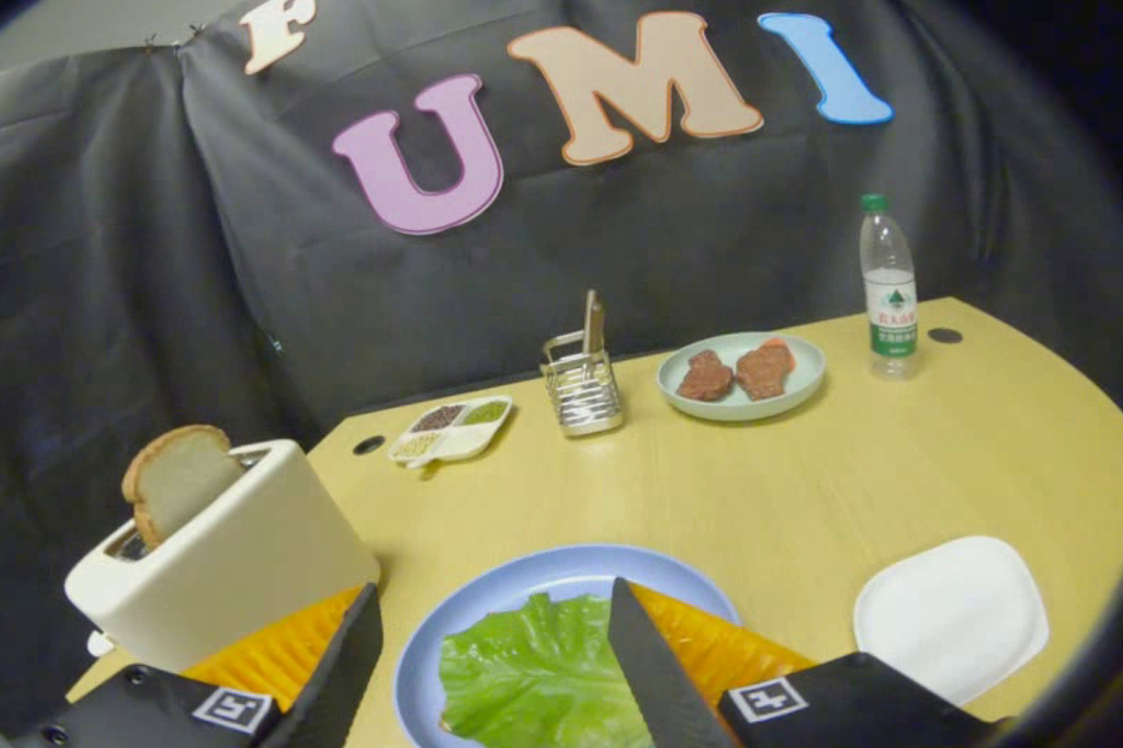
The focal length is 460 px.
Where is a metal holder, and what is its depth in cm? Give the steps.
Location: (580, 376)
Edge pixels: (542, 371), (609, 358)
Size in pixels = √((609 − 542)² + (371 − 358)²) = 68 px
Real size ≈ 8.0 cm
Distance = focal length × real size ÷ size in pixels = 460 × 8.0 ÷ 68 = 54.1 cm
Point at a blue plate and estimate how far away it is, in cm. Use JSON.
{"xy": [562, 573], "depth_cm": 31.0}
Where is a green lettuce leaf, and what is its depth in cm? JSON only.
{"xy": [542, 707], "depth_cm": 20.6}
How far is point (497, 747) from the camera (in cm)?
18.6
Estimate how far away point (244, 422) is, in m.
0.867
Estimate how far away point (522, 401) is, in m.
0.682
